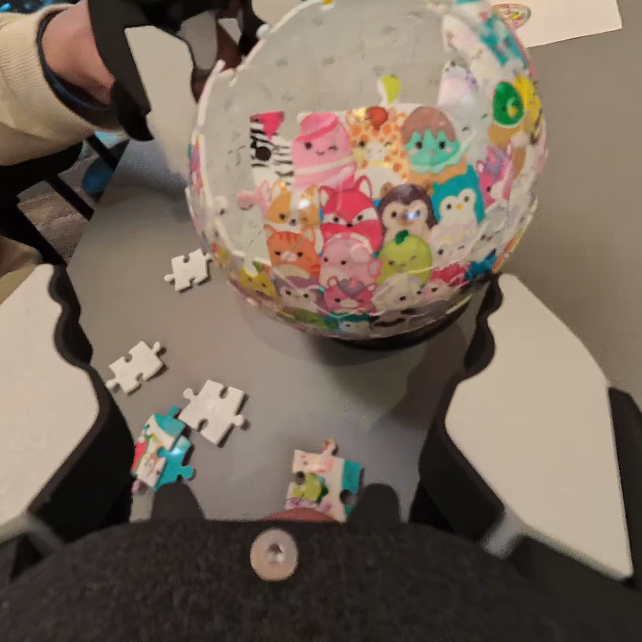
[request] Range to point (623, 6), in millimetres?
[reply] Estimated at 255 mm.
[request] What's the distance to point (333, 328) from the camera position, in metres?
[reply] 0.124 m from the camera.
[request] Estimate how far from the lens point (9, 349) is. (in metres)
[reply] The camera is 0.078 m from point (9, 349).
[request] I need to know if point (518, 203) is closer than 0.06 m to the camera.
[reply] no
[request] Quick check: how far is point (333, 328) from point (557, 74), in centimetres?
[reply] 24.2 cm
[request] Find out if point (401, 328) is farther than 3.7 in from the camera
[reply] yes
